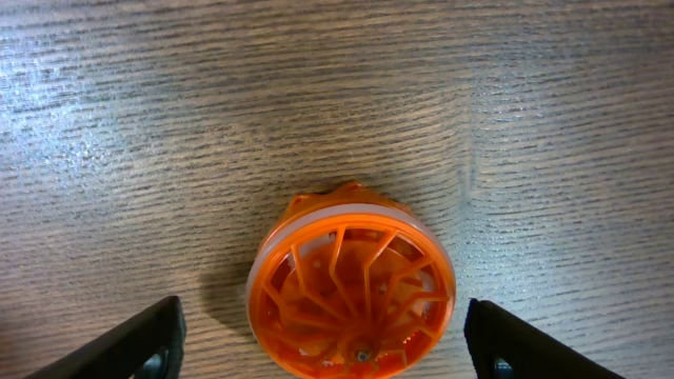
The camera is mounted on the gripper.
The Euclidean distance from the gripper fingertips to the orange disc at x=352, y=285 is 1.9 centimeters.
